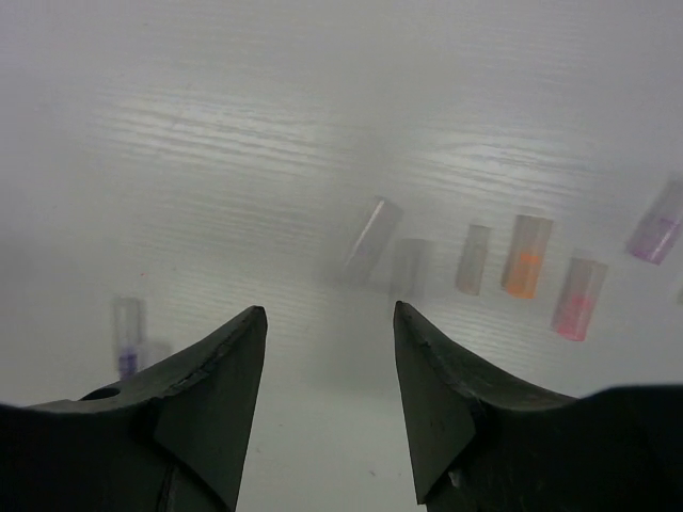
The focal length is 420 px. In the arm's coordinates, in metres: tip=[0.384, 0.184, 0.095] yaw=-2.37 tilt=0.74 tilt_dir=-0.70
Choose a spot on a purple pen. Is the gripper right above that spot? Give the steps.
Purple pen: pixel (657, 232)
Spot straight below the gripper: (345, 279)
Error right in the picture ~ 0.148 m
Error up in the picture ~ 0.025 m
Picture right, in the arm's axes = (cos(yaw), sin(yaw)) = (cos(-2.37), sin(-2.37)) = (-0.717, -0.697)
Picture up, in the arm's axes = (-sin(yaw), cos(yaw)) = (0.697, -0.717)
Move = error right * picture right + error up * picture up = 0.148 * (-0.717, -0.697) + 0.025 * (0.697, -0.717) = (-0.089, -0.121) m
Target = tip + move = (0.384, 0.184) + (-0.089, -0.121) = (0.295, 0.063) m
Distance to move = sqrt((-0.089)**2 + (-0.121)**2) = 0.150 m
Lined up (within 0.02 m)? 0.150 >= 0.02, so no
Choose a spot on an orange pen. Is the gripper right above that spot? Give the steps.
Orange pen: pixel (531, 229)
Spot straight below the gripper: (345, 279)
Error right in the picture ~ 0.090 m
Error up in the picture ~ 0.025 m
Picture right, in the arm's axes = (cos(yaw), sin(yaw)) = (cos(-2.37), sin(-2.37)) = (-0.717, -0.697)
Picture up, in the arm's axes = (-sin(yaw), cos(yaw)) = (0.697, -0.717)
Move = error right * picture right + error up * picture up = 0.090 * (-0.717, -0.697) + 0.025 * (0.697, -0.717) = (-0.047, -0.081) m
Target = tip + move = (0.384, 0.184) + (-0.047, -0.081) = (0.337, 0.103) m
Distance to move = sqrt((-0.047)**2 + (-0.081)**2) = 0.094 m
Lined up (within 0.02 m)? 0.094 >= 0.02, so no
